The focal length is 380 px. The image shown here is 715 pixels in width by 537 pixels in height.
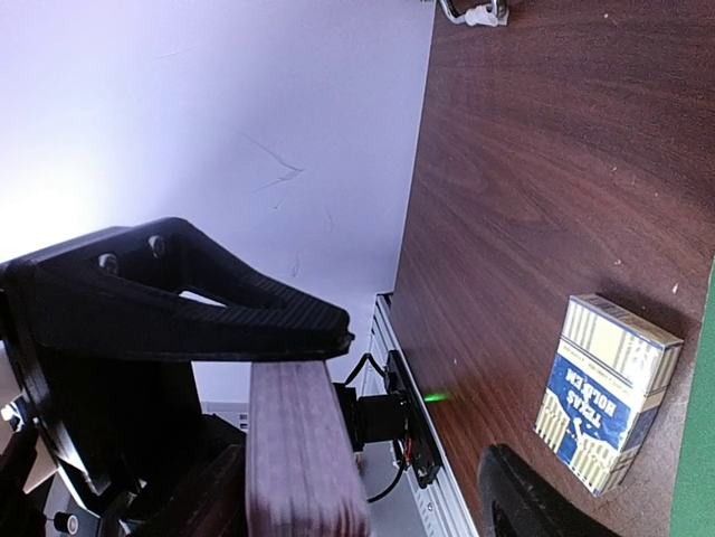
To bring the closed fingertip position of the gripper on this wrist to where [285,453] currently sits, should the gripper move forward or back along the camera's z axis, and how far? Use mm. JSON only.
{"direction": "back", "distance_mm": 38}

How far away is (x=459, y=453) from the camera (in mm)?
341

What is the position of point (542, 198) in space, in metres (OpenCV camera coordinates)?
(0.119, -0.045, 0.232)

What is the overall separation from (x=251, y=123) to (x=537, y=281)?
0.394 m

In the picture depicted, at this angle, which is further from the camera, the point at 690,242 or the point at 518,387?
the point at 518,387

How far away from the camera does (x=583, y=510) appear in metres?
0.171

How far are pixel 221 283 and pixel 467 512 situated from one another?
0.348 metres

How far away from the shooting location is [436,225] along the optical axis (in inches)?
16.06

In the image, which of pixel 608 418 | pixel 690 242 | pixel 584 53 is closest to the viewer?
pixel 690 242

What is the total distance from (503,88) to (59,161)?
567mm

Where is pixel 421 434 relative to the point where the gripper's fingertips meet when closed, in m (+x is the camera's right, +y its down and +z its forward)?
(0.067, 0.144, 0.321)

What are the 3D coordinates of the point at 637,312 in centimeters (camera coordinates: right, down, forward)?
(13.8, 2.4, 15.5)

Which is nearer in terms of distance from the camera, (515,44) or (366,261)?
(515,44)

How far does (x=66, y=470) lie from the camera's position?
9.1cm

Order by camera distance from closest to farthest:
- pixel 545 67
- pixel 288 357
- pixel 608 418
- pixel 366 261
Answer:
pixel 288 357 → pixel 608 418 → pixel 545 67 → pixel 366 261

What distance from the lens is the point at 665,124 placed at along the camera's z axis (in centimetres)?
13.1

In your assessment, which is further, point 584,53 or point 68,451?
point 584,53

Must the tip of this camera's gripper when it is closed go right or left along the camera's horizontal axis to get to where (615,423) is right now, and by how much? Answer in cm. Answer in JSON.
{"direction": "right", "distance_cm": 11.9}

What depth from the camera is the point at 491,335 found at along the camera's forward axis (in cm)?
29.7

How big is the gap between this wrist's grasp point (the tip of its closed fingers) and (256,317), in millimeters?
51

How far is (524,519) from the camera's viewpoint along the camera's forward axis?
0.201 ft

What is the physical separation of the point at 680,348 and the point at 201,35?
0.539 m

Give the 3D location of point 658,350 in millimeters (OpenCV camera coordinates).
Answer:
(125, 36, 124)

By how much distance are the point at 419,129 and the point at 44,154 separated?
1.755 ft

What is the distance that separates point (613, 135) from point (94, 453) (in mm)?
265

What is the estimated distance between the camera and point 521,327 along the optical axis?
0.258 metres

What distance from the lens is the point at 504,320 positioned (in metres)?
0.279
